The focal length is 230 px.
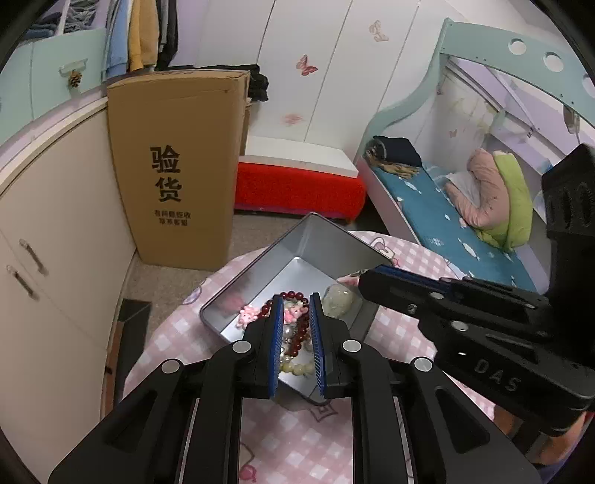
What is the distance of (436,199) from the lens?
1212 millimetres

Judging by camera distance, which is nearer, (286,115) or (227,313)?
(227,313)

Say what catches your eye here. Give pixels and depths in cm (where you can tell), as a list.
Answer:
- pale bead bracelet [298,367]
- open silver tin [260,276]
- bed [465,231]: 107.7 cm
- tall cardboard box [179,168]: 65.5 cm
- red bench [298,186]: 120.1 cm
- dark red bead bracelet [294,295]

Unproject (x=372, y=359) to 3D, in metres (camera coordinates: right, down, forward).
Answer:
(0.026, 0.037, 0.068)

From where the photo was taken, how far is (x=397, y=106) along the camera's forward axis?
1.18 m

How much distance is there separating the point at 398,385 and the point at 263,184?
117.7cm

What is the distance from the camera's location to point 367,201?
58.76 inches

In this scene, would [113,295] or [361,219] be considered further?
[361,219]

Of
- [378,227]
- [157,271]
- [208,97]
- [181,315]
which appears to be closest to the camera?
[181,315]

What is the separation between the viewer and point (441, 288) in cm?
11.2

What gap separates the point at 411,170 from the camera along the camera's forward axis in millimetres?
1272

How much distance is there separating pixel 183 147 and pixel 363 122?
1172 millimetres

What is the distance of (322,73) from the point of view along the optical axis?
3.404ft

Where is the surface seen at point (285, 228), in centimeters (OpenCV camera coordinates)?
(-5.2, -12.1, 134.8)

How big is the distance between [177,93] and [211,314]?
0.63 metres

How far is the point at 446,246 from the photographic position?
2.943ft

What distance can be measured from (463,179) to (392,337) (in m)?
1.54

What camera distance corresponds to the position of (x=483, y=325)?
0.07 m
